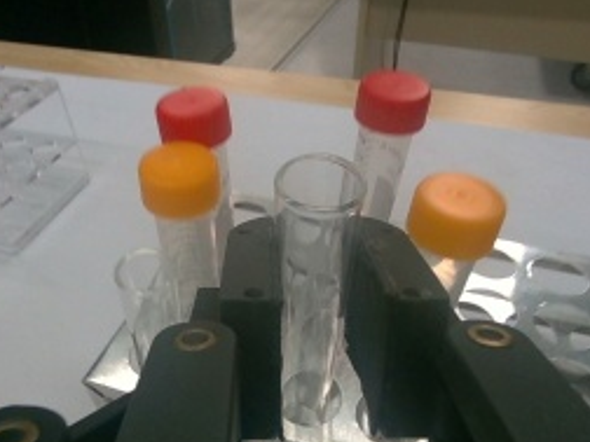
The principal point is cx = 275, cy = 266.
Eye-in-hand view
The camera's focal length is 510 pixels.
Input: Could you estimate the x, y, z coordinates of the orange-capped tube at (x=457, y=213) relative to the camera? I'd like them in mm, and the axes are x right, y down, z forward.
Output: 40, -11, 111
